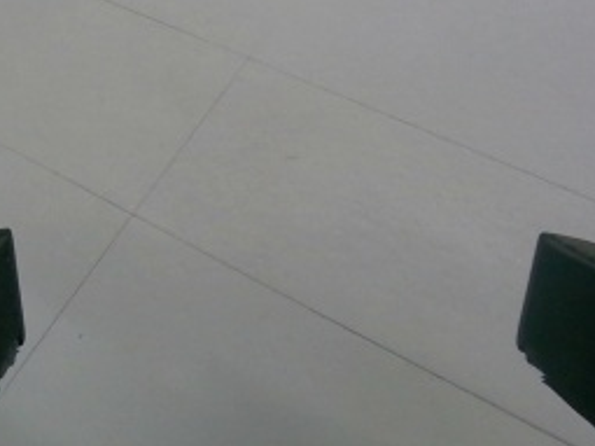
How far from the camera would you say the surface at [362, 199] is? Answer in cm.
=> 20.4 centimetres
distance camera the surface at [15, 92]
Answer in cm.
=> 20.9 centimetres
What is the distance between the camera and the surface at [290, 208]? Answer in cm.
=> 19.9 centimetres
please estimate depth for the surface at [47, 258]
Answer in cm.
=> 17.8 centimetres
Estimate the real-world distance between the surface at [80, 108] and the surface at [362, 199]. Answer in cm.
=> 12.6 centimetres
